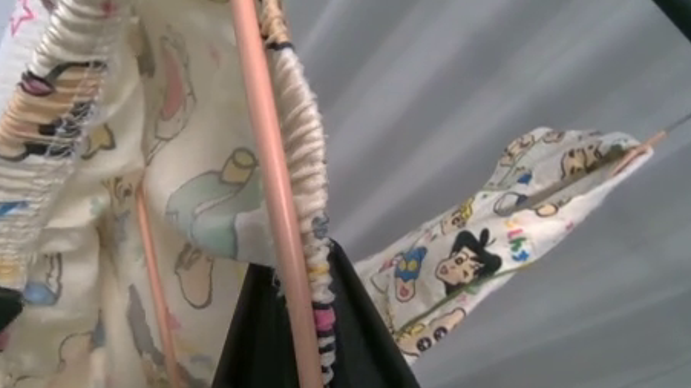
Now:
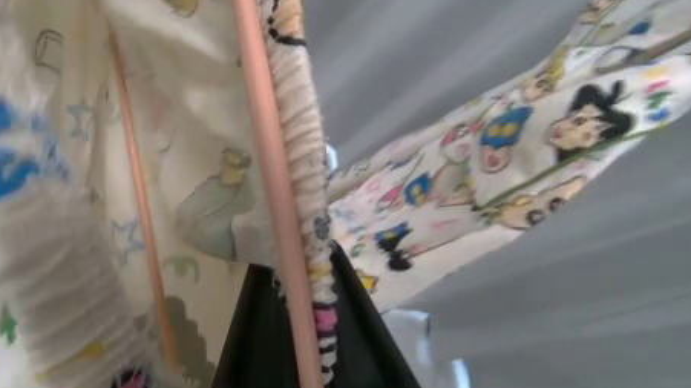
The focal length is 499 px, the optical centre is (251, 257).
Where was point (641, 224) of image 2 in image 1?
[582, 312]
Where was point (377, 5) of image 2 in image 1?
[323, 129]
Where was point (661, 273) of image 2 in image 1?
[610, 357]
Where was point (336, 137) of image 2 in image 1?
hidden
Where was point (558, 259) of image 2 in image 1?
[516, 349]
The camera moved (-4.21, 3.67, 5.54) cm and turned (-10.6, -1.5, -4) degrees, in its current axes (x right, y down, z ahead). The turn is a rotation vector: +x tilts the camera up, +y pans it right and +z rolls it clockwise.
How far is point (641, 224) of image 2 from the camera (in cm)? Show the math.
In image 1: (582, 312)
Lens distortion: too large to triangulate
Depth ≈ 89.8 cm
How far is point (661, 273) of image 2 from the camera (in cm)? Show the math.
In image 1: (610, 357)
Lens distortion: too large to triangulate
Depth ≈ 90.9 cm
